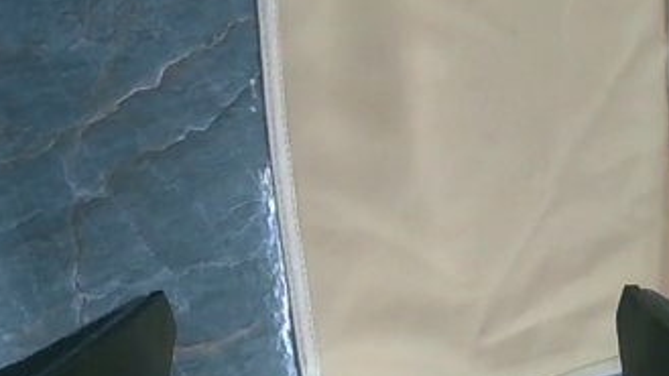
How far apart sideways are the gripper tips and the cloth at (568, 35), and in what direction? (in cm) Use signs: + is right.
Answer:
7.4
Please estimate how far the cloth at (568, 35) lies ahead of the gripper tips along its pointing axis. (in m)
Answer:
0.199
